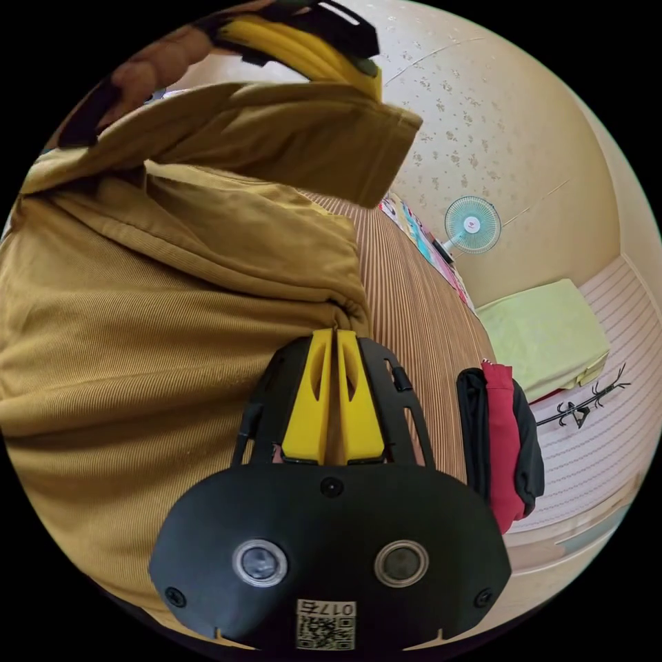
camera range to the point at (372,264): 37.1 centimetres
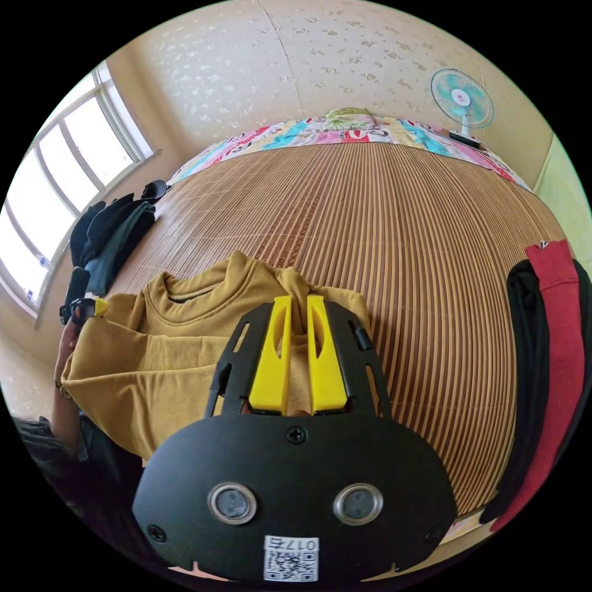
camera range to the point at (374,179): 32.8 centimetres
